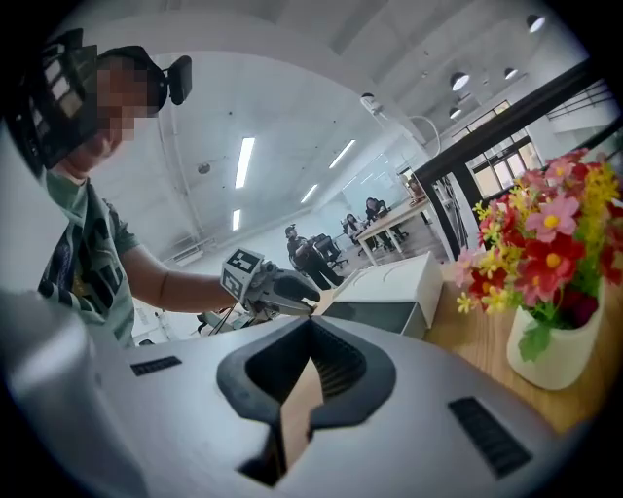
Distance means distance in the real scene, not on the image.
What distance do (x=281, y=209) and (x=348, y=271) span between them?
404.2cm

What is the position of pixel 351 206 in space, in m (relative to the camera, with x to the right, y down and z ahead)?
(1.460, -1.480, 5.301)

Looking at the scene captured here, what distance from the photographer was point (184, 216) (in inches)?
119.80

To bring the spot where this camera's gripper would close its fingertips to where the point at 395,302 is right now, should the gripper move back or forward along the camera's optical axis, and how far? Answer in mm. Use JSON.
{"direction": "forward", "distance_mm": 132}

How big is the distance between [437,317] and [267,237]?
6.141 m

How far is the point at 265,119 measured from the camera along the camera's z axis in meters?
2.375

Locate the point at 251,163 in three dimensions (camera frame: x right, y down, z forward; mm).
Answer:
(-1608, -2165, 3407)

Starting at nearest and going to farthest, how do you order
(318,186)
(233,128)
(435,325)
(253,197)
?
1. (435,325)
2. (233,128)
3. (253,197)
4. (318,186)

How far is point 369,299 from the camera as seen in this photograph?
0.960ft

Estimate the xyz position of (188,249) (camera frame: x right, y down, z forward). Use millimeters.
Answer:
(-3991, 108, 3889)

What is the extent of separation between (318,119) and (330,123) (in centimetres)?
53.1

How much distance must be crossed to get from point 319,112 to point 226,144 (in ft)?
7.743

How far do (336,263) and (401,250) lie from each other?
2.147m

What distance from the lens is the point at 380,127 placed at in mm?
3869

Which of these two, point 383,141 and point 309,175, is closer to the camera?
point 383,141

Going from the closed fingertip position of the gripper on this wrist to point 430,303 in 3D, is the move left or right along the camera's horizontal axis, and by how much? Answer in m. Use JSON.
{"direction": "right", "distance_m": 0.219}

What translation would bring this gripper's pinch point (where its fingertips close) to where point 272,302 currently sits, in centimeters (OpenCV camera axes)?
(-6.9, 5.3, 15.3)

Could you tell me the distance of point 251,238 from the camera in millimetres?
5674

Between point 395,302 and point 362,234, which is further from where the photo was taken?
point 362,234

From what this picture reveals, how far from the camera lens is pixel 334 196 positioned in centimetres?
557.5

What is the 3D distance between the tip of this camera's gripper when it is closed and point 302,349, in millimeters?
26

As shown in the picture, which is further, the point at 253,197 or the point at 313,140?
the point at 253,197

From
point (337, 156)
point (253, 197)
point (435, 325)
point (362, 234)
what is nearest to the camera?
point (435, 325)

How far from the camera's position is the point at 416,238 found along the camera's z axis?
101.71 inches

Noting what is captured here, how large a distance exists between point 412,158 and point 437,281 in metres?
7.052

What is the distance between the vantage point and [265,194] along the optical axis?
5226 millimetres

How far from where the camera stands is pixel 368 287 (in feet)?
1.120
